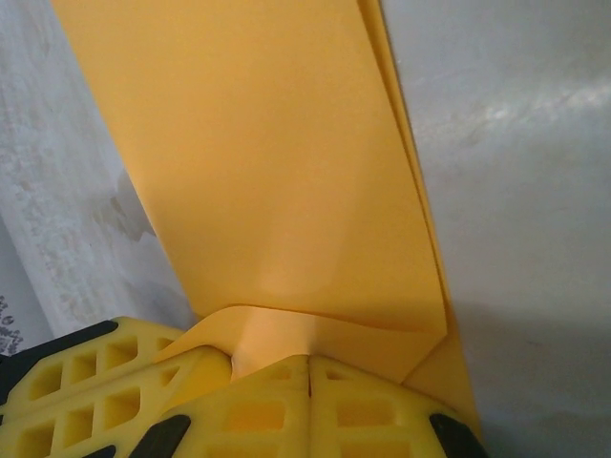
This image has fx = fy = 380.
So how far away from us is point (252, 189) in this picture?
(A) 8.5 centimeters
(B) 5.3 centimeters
(A) 8.5 centimeters
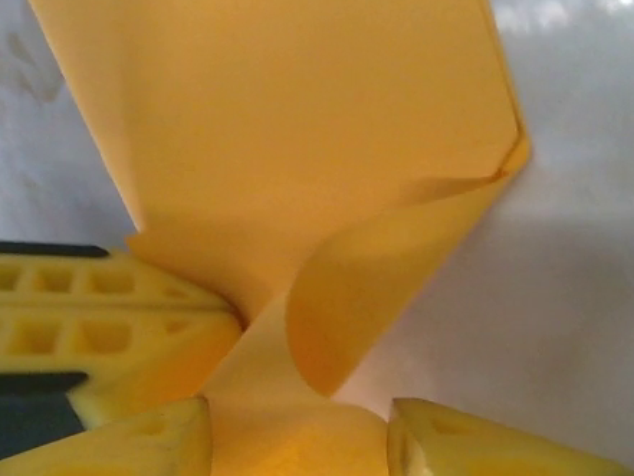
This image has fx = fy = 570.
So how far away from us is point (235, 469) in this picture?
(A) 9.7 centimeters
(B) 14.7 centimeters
(A) 9.7 centimeters
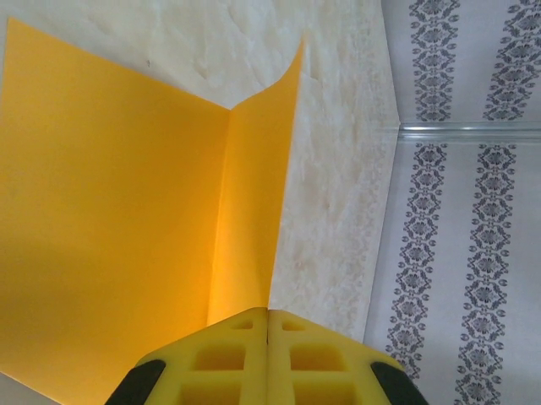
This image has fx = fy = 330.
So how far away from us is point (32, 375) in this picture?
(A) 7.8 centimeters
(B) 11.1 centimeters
(B) 11.1 centimeters
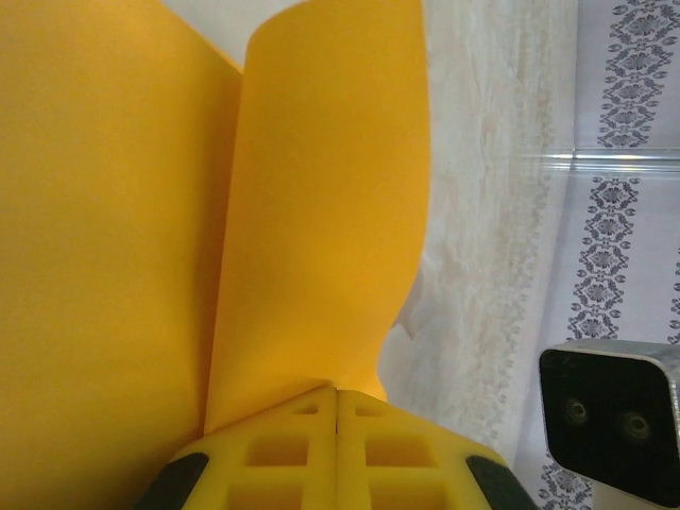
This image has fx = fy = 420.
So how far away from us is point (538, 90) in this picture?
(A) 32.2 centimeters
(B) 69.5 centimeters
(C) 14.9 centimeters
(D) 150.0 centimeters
(A) 32.2 centimeters
